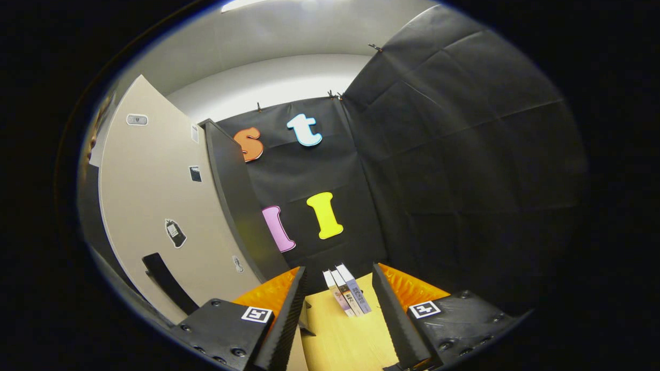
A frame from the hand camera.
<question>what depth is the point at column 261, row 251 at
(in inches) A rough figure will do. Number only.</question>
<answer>18</answer>
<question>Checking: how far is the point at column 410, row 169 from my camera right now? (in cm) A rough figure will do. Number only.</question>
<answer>74</answer>
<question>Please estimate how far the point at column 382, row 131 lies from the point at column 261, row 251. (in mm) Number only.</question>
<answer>831</answer>
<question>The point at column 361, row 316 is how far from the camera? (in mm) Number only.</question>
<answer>459</answer>
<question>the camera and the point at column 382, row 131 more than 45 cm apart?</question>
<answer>Yes.</answer>
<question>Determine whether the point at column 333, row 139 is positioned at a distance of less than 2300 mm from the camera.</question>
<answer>Yes.</answer>
